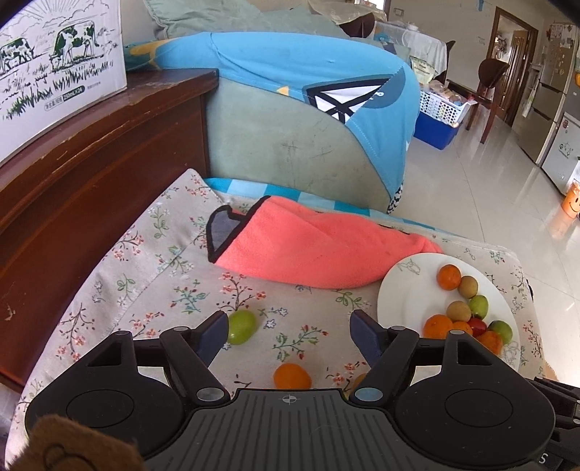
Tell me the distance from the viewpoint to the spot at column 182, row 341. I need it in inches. 3.4 in
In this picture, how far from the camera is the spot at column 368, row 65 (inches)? 10.9 in
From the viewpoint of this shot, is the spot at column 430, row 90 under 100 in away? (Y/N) Y
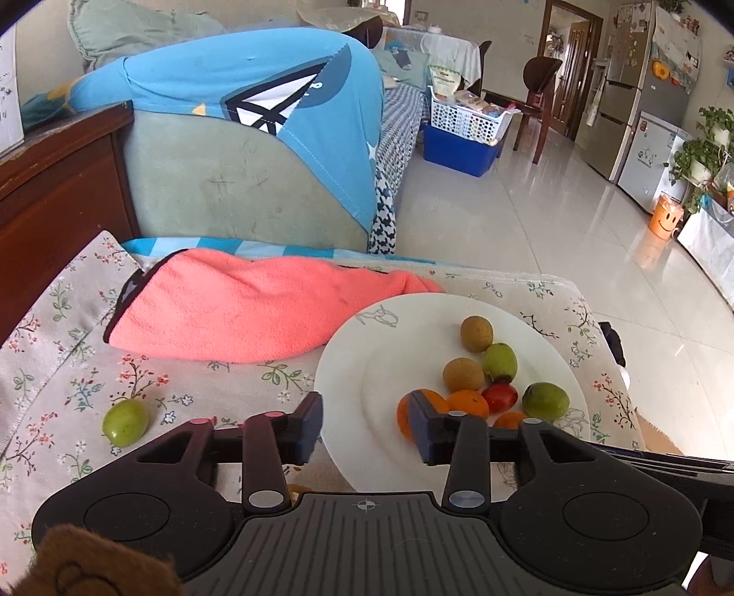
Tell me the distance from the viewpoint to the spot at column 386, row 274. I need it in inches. 12.7 in
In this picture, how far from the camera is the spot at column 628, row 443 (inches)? 8.6 in
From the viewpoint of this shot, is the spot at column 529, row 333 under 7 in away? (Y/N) N
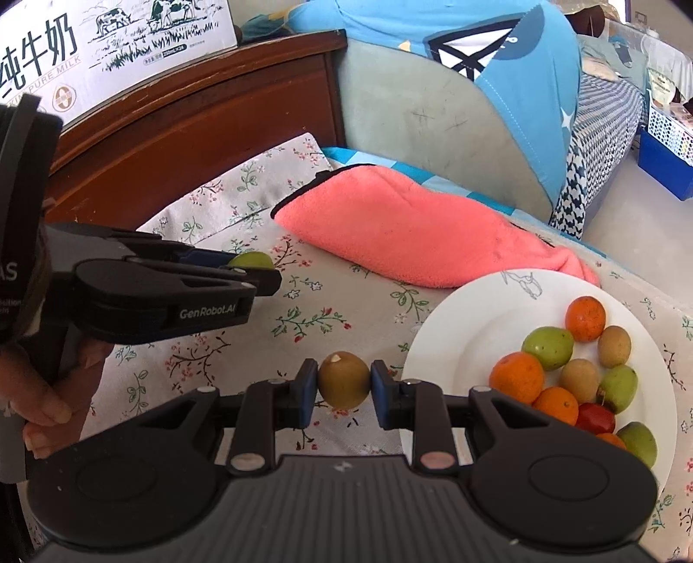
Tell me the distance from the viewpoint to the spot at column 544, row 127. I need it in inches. 9.3 in
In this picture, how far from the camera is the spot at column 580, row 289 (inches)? 7.9 in
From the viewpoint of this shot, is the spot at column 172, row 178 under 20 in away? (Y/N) Y
